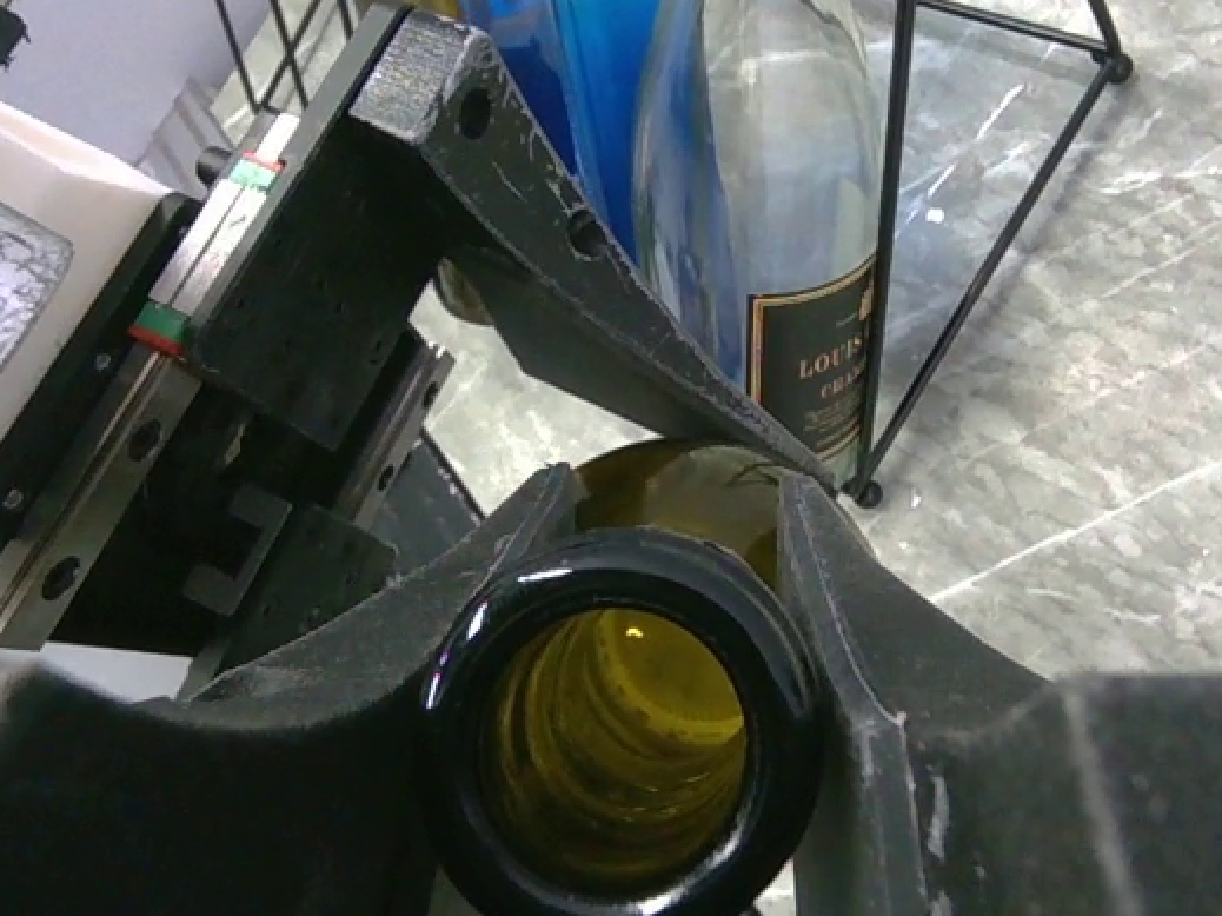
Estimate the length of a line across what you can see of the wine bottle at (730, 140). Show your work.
Actual size ≈ 7.7 cm
Edge pixels: (636, 140), (879, 140)
Apparent size = 879 − 636 = 243 px
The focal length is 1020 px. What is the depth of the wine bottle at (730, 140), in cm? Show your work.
Depth = focal length × actual size ÷ apparent size = 1020 × 7.7 ÷ 243 = 32.3 cm
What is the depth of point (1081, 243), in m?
0.392
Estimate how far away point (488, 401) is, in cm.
53.7
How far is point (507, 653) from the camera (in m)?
0.083
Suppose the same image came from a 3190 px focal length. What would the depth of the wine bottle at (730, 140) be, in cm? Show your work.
Depth = focal length × actual size ÷ apparent size = 3190 × 7.7 ÷ 243 = 101.1 cm
